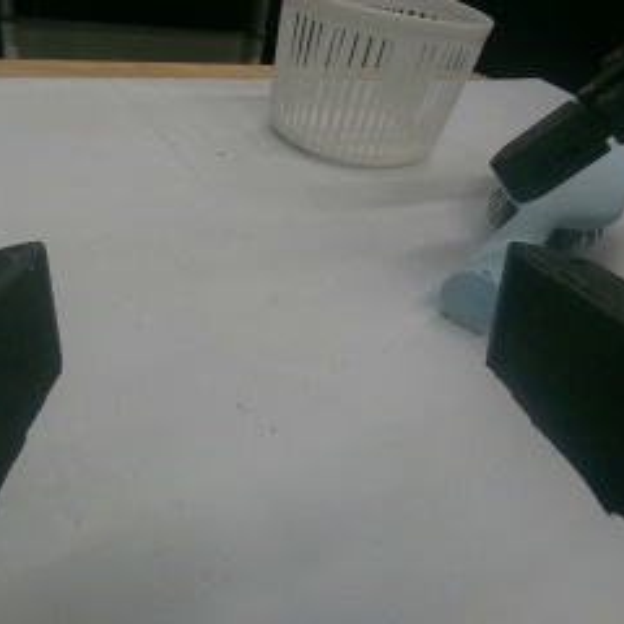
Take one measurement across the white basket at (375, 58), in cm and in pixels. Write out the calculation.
Real size: about 12.2 cm
Opposite edges: (274, 83), (464, 83)
Apparent size = 464 - 274 = 190 px
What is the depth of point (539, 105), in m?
0.59
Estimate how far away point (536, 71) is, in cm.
78.5
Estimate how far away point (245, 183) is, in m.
0.33
